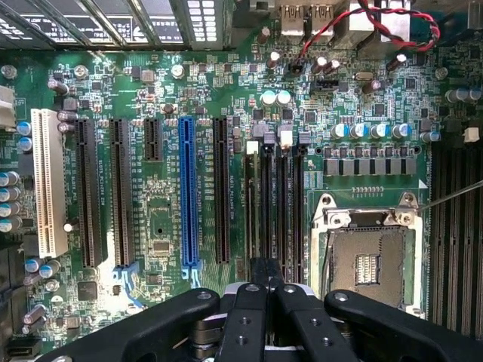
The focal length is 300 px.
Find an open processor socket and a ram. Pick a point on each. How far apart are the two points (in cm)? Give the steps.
Open processor socket: at (367, 260), depth ≈ 19.7 cm
Ram: at (252, 204), depth ≈ 19.0 cm
Gap across the image ≈ 8.6 cm
Depth gap = 19.7 - 19.0 = 0.7 cm
Straight-line distance = sqrt(gap across the image^2 + depth gap^2) = sqrt(8.6^2 + 0.7^2) = 8.6 cm
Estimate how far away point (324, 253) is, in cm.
19.5
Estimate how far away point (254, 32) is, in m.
0.185
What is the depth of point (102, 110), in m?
0.183
